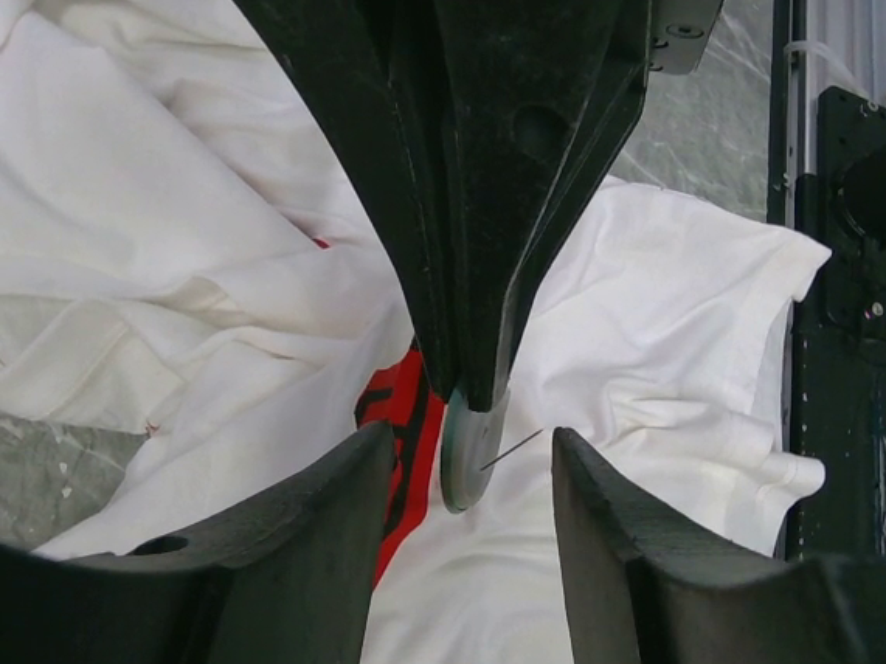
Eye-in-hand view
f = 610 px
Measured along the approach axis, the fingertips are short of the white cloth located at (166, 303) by 0.101 m.
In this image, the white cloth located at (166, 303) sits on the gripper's left.
